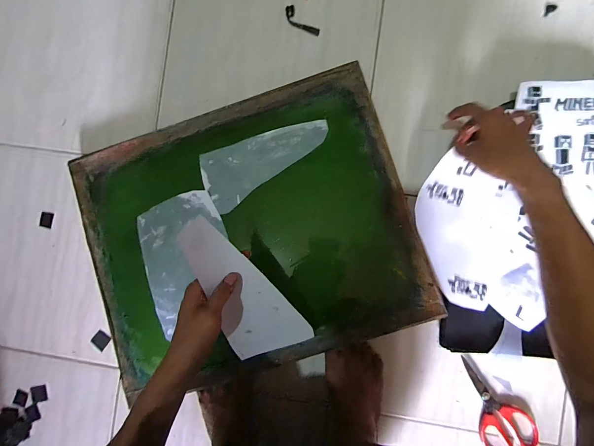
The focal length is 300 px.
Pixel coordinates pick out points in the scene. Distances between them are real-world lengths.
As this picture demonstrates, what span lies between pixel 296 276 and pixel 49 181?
0.518 m

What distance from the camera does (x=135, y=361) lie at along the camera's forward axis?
524mm

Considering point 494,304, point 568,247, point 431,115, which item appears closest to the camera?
point 568,247

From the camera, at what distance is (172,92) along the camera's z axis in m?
0.574

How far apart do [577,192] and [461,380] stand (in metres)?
0.370

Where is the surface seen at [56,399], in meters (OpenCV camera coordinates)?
(-0.474, 0.349, 0.594)

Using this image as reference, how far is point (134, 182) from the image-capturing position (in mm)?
536

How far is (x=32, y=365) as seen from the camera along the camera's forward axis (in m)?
0.587

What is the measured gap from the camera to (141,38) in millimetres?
580

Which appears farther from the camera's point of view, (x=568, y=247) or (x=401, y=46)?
(x=401, y=46)

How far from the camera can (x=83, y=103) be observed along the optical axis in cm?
57.2

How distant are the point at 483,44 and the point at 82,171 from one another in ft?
2.484

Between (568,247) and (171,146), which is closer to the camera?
(568,247)

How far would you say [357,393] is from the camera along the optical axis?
0.521 metres

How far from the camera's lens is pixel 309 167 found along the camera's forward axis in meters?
0.526

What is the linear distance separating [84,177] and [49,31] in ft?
1.047

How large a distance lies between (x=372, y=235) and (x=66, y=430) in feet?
2.308

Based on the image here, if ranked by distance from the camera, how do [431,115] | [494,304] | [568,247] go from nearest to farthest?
[568,247] → [494,304] → [431,115]

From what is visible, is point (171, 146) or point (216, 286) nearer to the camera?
point (216, 286)

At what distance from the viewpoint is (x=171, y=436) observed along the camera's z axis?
553mm

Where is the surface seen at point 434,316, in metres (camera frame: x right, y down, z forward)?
(0.220, 0.150, 0.484)

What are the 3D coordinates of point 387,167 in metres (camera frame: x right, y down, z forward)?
(0.152, -0.093, 0.507)

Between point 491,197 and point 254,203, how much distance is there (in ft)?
1.310
